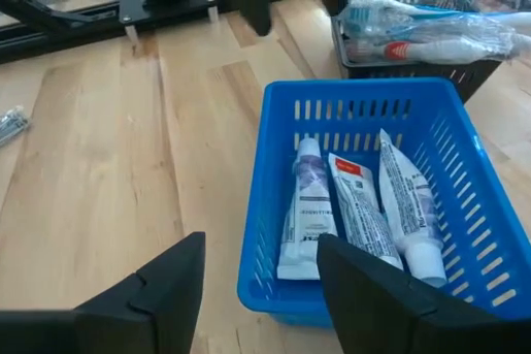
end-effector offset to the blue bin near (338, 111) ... 5.9 centimetres right, 2.4 centimetres up, 13.6 centimetres forward.
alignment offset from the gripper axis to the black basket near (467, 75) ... 15.1 centimetres right, 4.7 centimetres up.
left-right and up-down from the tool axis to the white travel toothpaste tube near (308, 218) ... 3.2 centimetres right, 3.0 centimetres down.
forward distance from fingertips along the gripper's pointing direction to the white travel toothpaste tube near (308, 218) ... 8.3 centimetres.
